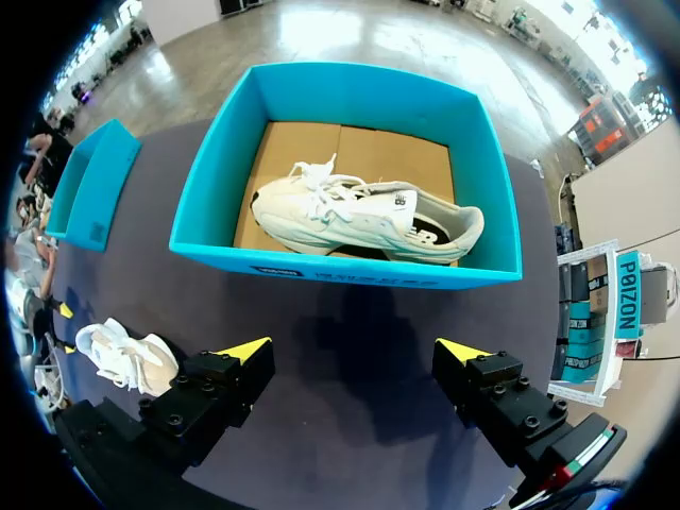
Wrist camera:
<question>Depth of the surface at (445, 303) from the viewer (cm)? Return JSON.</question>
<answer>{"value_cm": 32.4}</answer>
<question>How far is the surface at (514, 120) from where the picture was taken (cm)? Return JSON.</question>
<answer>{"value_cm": 154.7}</answer>
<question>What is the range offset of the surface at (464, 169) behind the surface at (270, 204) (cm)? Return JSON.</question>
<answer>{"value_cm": 6.2}</answer>
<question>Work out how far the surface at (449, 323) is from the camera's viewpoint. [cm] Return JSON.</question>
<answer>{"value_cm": 31.9}</answer>
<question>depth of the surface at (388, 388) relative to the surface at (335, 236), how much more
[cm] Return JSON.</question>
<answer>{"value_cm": 4.8}</answer>
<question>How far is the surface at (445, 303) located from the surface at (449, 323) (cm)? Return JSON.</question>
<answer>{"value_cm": 3.3}</answer>
